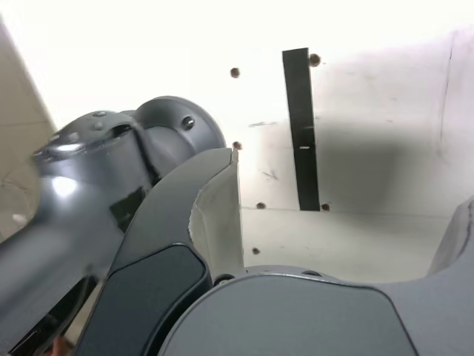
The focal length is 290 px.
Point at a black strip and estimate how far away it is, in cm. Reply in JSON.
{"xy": [295, 58], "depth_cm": 22.0}
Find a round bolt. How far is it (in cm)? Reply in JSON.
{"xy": [188, 122], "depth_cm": 26.0}
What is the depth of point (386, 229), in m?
0.270
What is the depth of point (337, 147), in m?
0.245
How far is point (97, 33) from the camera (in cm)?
26.1
